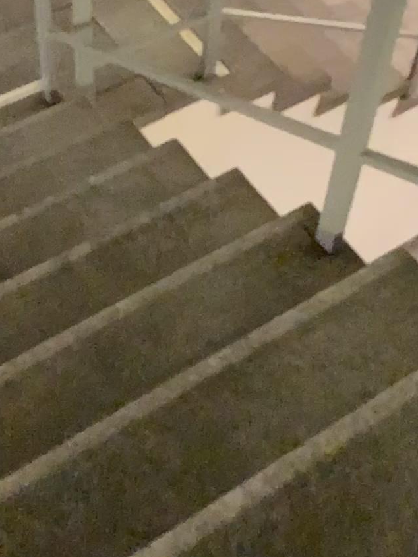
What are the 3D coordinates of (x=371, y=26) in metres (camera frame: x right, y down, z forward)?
(0.29, -0.45, 1.83)

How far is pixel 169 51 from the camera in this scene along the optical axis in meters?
3.66

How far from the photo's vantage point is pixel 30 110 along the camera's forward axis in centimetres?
366

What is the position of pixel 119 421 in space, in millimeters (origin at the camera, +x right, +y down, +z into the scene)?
(-162, 257, 1937)

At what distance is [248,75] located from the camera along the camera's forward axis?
4.35 metres

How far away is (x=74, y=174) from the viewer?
9.95 ft

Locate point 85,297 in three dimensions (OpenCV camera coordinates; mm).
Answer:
(-283, 43, 2392)

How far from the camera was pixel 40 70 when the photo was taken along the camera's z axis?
11.1ft

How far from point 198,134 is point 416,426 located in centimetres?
230

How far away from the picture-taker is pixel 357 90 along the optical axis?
1.94 metres

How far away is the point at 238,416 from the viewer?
77.1 inches

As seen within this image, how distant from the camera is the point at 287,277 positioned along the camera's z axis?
7.59 feet

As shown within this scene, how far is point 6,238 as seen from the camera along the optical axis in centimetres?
274

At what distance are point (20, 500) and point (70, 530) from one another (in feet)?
0.34
